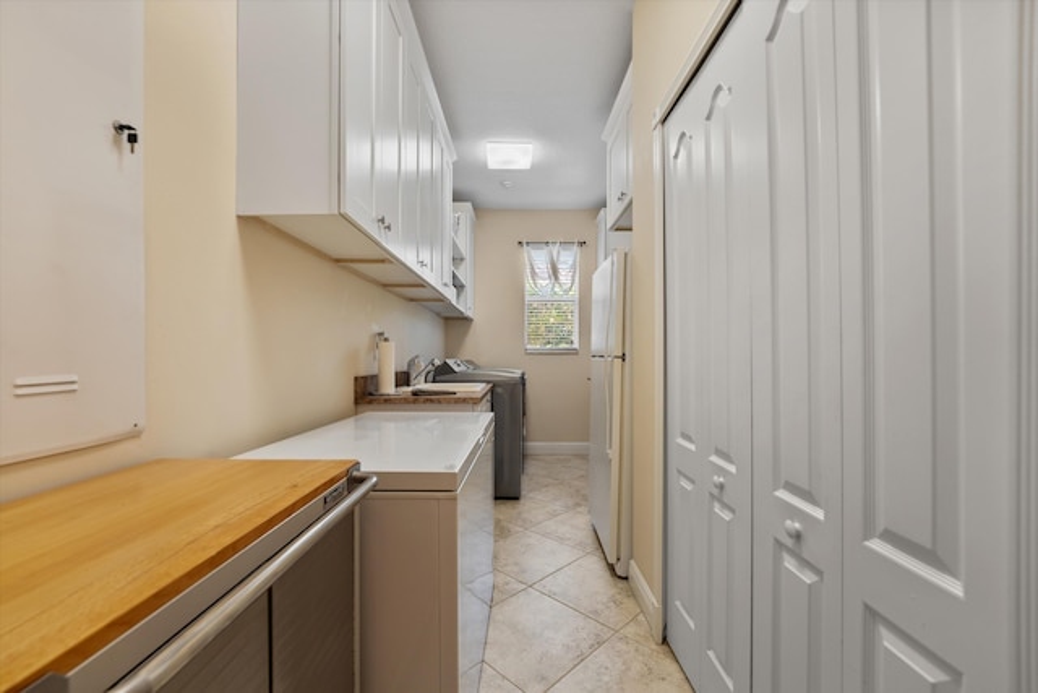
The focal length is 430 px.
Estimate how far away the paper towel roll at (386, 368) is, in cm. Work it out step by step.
Endpoints: (385, 337), (386, 394)
Physical size ≈ 31.0 cm
Size in pixels = √((386 - 385)² + (394 - 337)²) = 57 px
Distance from the camera = focal length × physical size / size in pixels = 430 × 31.0 / 57 = 233.9 cm
